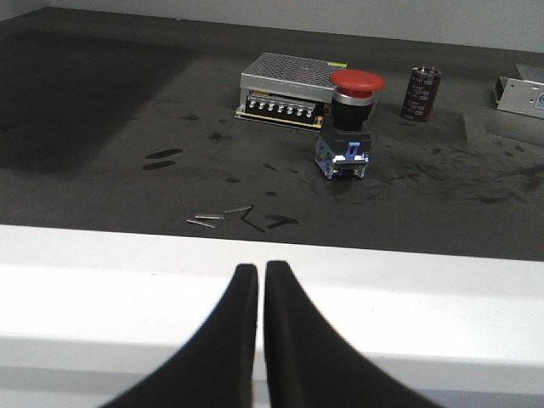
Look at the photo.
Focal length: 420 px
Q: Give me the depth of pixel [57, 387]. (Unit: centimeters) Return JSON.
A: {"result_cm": 16.1}
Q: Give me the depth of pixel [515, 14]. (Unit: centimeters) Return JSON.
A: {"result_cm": 85.8}
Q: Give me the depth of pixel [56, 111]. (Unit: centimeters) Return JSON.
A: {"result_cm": 39.2}
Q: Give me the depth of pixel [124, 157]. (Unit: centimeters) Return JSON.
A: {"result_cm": 32.7}
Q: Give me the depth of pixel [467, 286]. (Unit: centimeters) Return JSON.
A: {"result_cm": 19.9}
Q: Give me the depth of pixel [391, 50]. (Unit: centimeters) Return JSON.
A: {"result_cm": 77.7}
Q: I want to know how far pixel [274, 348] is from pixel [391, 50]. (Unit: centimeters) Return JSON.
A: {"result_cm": 78.0}
